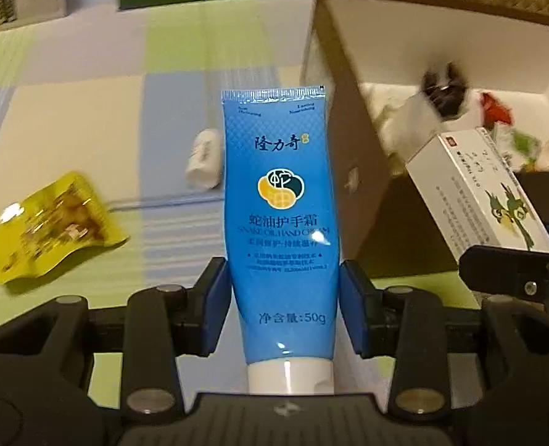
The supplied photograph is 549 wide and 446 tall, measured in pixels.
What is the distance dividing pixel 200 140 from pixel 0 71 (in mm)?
274

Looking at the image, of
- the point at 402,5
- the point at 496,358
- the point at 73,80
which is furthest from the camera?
the point at 73,80

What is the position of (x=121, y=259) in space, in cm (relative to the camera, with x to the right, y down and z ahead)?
(-11.5, 2.9, 33.3)

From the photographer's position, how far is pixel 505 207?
179mm

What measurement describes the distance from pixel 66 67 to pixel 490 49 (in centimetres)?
48.5

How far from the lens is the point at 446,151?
0.182 m

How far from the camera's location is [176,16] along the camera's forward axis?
53.8 centimetres

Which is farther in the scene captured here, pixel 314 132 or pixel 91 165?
pixel 91 165

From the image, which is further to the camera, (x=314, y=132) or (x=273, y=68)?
(x=273, y=68)

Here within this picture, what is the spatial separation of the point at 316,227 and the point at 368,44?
348 mm

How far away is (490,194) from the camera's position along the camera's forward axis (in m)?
0.180

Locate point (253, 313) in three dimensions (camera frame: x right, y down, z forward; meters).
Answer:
(-0.007, 0.030, 0.151)

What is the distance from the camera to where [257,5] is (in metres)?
0.574

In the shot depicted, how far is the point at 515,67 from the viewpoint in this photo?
0.486 m

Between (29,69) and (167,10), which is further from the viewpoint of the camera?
(167,10)

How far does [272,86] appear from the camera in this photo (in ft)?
1.550

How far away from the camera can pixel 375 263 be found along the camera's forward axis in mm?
327

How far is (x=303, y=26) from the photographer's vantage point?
553 millimetres

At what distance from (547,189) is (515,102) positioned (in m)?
0.286

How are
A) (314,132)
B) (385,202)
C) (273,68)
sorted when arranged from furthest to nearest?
(273,68) > (385,202) > (314,132)

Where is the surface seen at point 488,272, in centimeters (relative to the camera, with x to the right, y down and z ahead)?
(8.3, 2.2, 16.6)

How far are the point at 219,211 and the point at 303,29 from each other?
12.11 inches

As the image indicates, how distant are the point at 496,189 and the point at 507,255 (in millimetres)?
37
